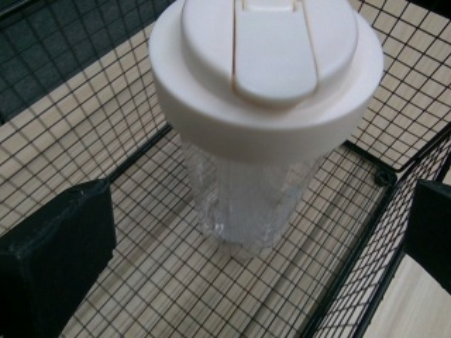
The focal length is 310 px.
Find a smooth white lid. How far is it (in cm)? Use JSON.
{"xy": [267, 65], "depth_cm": 8.5}
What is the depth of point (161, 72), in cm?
9.5
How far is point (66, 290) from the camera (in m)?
0.066
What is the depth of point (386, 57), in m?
0.371
